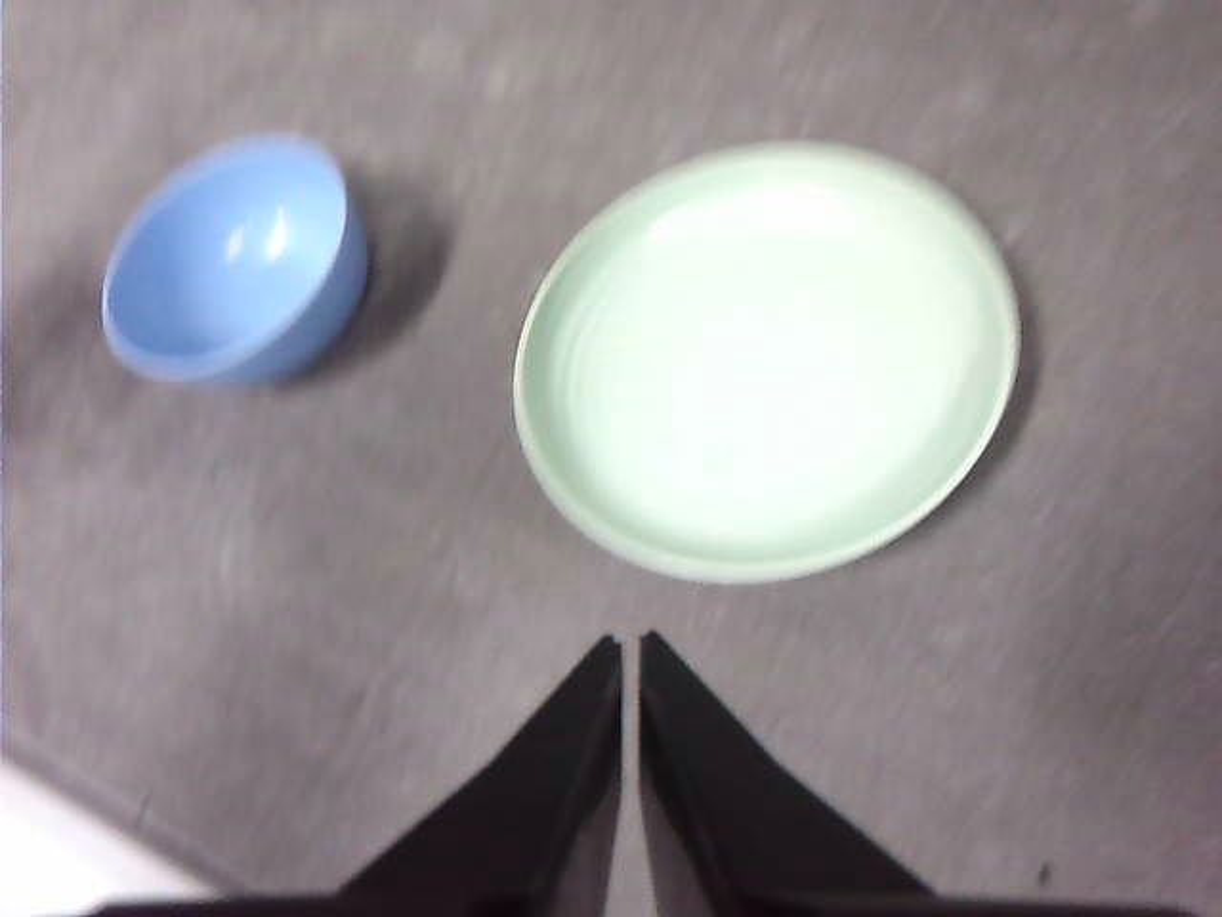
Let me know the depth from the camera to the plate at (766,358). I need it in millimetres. About 371 millimetres
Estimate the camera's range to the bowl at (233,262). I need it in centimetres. About 46.6 centimetres
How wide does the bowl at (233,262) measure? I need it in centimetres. About 13.2 centimetres
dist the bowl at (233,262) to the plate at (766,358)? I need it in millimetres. About 294 millimetres
